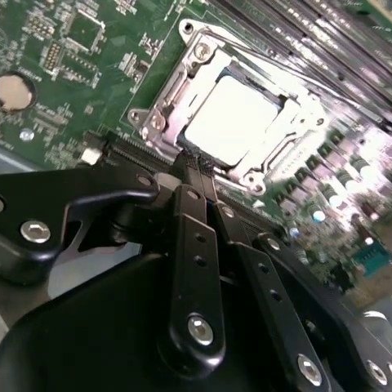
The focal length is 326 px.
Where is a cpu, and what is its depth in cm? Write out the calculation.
Pixel: (232, 123)
Edge pixels: (210, 154), (254, 89)
Apparent size = √((254 − 210)² + (154 − 89)²) = 78 px
Actual size ≈ 4.4 cm
Depth = focal length × actual size ÷ apparent size = 326 × 4.4 ÷ 78 = 18.4 cm
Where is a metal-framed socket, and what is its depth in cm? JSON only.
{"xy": [175, 77], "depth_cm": 17.6}
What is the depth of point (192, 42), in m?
0.166
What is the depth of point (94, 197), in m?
0.093
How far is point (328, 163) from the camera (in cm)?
20.2
